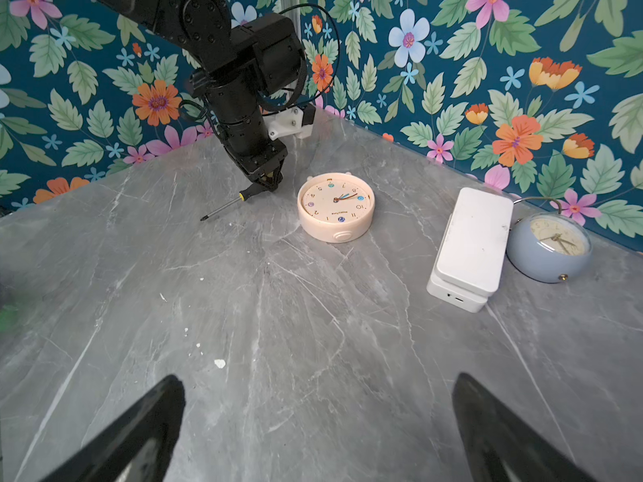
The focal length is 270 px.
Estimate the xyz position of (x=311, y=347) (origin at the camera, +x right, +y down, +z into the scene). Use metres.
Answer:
(-0.011, 0.115, 0.316)

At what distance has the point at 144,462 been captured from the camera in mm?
79

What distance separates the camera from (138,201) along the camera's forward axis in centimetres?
49.3

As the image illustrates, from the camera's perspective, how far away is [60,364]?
30.3 centimetres

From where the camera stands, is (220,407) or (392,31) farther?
(392,31)

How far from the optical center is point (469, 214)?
1.181ft

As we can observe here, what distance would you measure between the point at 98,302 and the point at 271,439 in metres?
0.285

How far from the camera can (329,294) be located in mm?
363

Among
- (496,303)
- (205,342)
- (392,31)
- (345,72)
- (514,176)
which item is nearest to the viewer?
(205,342)

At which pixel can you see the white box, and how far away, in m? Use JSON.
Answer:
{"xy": [471, 246], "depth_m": 0.335}

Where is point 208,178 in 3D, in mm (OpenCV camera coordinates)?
(-228, -119, 538)

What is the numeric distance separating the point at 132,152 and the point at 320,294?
57.3 centimetres

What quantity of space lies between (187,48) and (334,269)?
0.292m

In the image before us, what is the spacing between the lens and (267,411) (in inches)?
10.81

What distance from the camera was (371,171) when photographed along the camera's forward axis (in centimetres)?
54.9

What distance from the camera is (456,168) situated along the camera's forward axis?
575 mm

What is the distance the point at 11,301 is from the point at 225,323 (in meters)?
0.302

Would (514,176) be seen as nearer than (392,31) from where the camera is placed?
Yes
